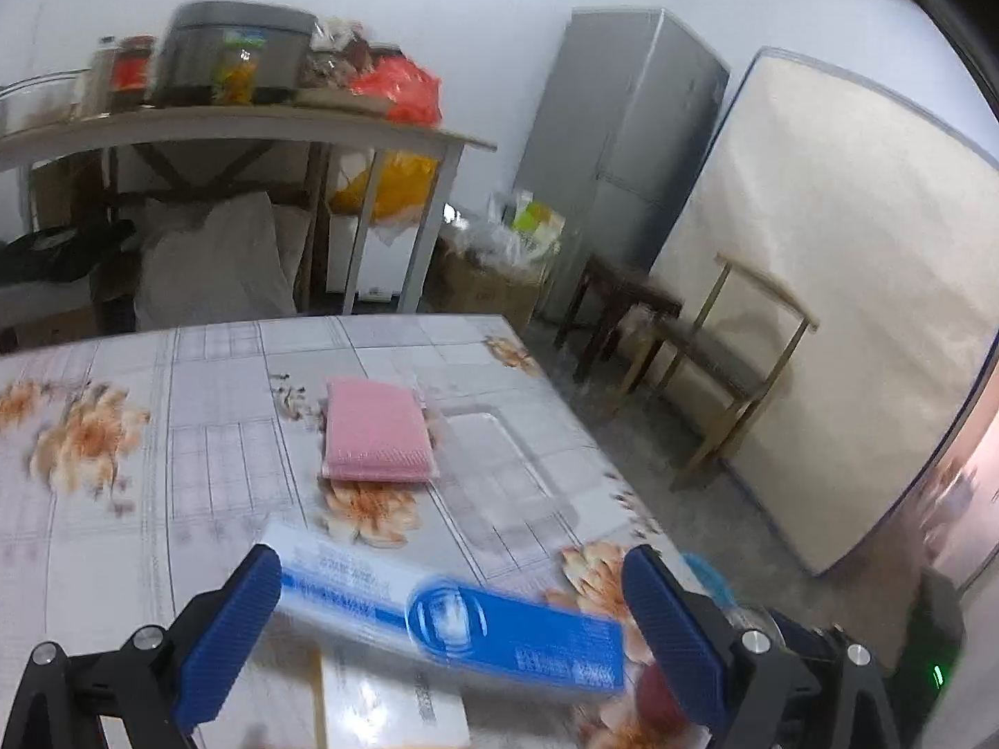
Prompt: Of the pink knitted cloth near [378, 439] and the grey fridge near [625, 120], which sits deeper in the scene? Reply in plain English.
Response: Checking the pink knitted cloth near [378, 439] against the grey fridge near [625, 120], the farther from the camera turns out to be the grey fridge.

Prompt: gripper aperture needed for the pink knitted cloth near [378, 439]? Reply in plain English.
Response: The breadth of the pink knitted cloth near [378, 439] is about 7.7 cm.

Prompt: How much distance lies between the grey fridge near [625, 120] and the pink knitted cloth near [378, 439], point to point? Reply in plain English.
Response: The distance of the grey fridge near [625, 120] from the pink knitted cloth near [378, 439] is about 170.9 cm.

